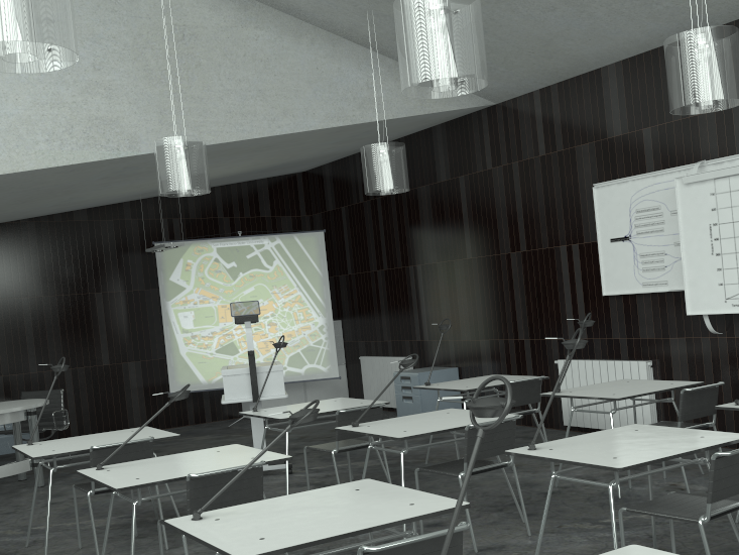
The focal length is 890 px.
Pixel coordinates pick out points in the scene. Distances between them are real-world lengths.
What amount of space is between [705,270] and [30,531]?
516 cm

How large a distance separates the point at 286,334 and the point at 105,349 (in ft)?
7.26

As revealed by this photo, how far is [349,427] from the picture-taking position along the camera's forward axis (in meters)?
5.32

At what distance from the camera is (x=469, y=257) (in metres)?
9.56

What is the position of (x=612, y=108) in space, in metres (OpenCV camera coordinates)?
(2.10, -1.46, 7.84)

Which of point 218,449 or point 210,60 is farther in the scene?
point 210,60

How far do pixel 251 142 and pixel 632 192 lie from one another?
3.29 metres

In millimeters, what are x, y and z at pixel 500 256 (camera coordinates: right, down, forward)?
(1333, -208, 9135)

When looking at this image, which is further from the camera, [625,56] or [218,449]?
[625,56]

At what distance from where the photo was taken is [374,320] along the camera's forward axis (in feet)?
36.7

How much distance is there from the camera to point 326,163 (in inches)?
470

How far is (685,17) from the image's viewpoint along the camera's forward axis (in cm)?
691

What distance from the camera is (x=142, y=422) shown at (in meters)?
10.9

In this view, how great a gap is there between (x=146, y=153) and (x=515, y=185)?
12.1 ft

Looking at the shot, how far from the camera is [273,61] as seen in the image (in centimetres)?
777

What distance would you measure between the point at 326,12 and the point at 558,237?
2.94 meters

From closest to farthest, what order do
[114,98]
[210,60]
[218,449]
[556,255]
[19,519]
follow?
[218,449] → [19,519] → [114,98] → [210,60] → [556,255]

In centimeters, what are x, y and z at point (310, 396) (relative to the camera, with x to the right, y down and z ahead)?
(-77, 154, 1154)

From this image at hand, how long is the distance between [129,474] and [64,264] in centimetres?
683

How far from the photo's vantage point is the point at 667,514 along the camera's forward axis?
371 cm

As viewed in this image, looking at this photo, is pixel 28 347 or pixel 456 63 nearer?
pixel 456 63

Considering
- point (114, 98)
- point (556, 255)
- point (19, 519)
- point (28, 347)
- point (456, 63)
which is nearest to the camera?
point (456, 63)

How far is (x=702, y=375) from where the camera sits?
7.19m
